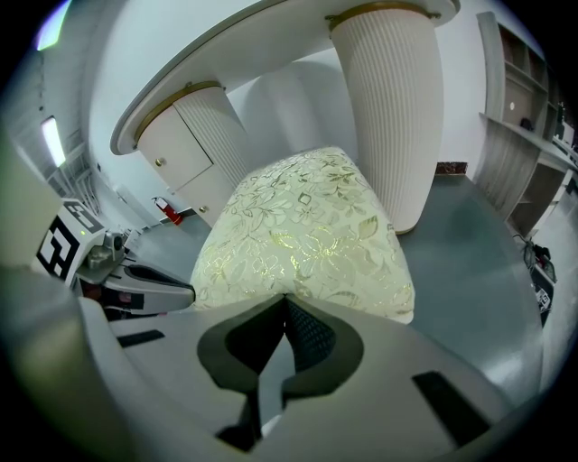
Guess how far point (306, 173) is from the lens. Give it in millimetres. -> Depth: 205 millimetres.
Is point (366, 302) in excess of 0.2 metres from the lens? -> Nope.
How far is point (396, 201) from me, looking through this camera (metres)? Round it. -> Somewhere near 0.38 metres.
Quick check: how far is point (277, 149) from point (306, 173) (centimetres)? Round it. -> About 69 centimetres.
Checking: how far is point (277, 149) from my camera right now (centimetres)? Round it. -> Depth: 76 centimetres.
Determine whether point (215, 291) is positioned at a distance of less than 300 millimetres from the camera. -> Yep.
